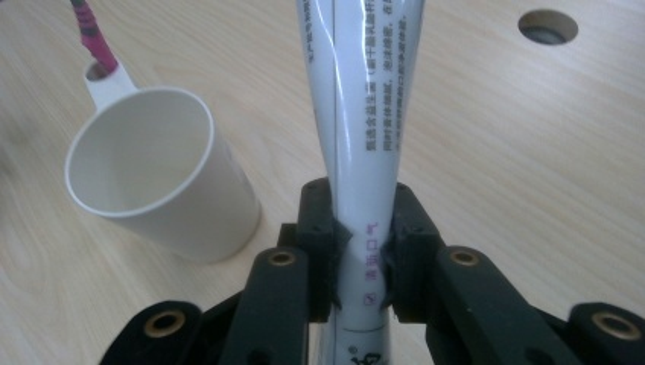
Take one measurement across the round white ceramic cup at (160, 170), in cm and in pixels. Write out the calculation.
True size ≈ 7.6 cm
Endpoints: (132, 230), (196, 97)
Size in the image = √((196 - 132)² + (230 - 97)²) = 148 px
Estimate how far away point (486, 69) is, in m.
0.288
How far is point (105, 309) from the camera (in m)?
0.231
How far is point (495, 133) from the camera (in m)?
0.257
